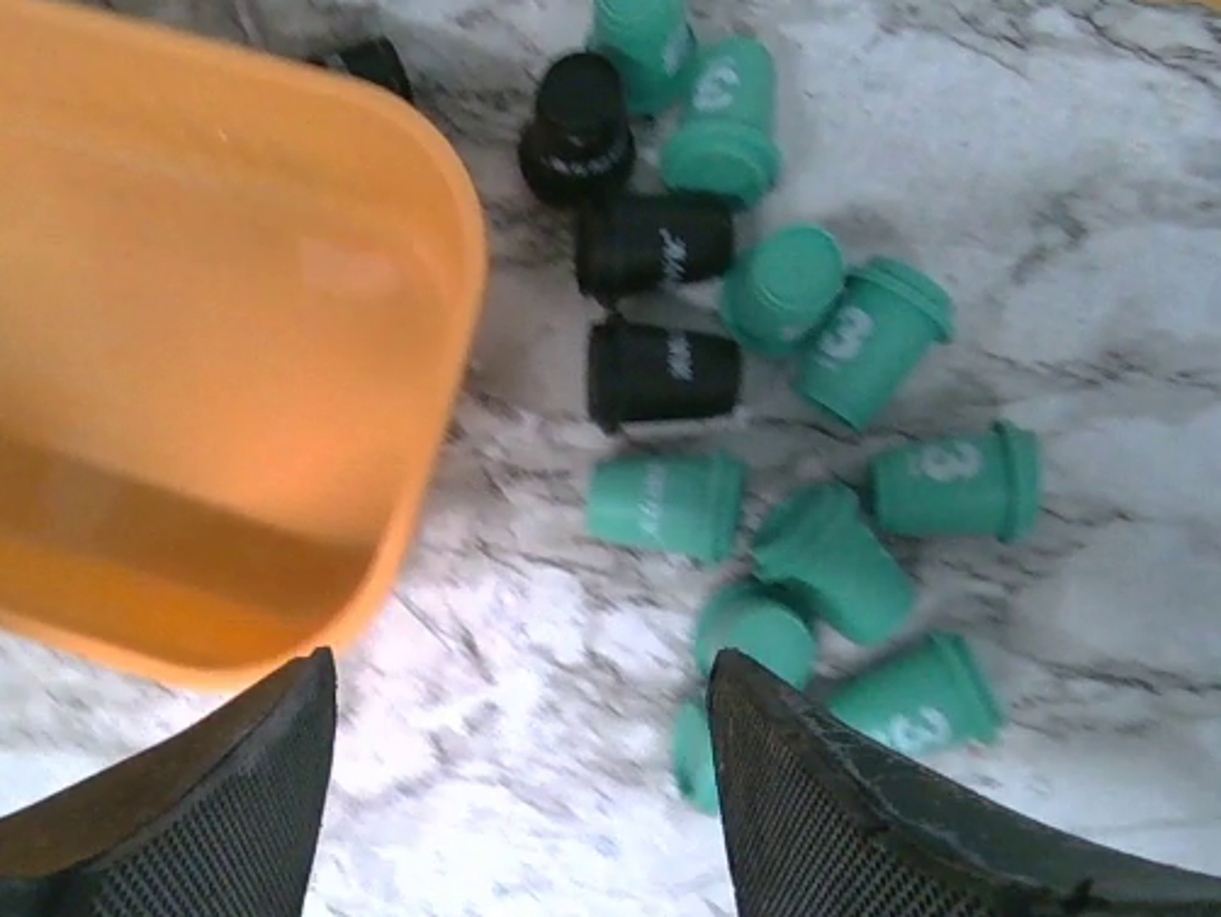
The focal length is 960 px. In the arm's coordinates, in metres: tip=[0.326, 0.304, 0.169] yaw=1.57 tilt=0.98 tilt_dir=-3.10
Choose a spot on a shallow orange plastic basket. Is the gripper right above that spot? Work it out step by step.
Shallow orange plastic basket: pixel (117, 293)
Spot straight below the gripper: (556, 672)
Offset right in the picture ~ -0.144 m
Offset up in the picture ~ 0.125 m
Picture right, in the arm's axes = (cos(yaw), sin(yaw)) = (cos(1.57), sin(1.57)) = (0.001, 1.000)
Picture up, in the arm's axes = (-sin(yaw), cos(yaw)) = (-1.000, 0.001)
Move = offset right * picture right + offset up * picture up = -0.144 * (0.001, 1.000) + 0.125 * (-1.000, 0.001) = (-0.125, -0.144) m
Goal = tip + move = (0.326, 0.304) + (-0.125, -0.144) = (0.201, 0.160) m
Distance to move = sqrt((-0.125)**2 + (-0.144)**2) = 0.191 m
Lined up (within 0.02 m)? 0.191 >= 0.02, so no
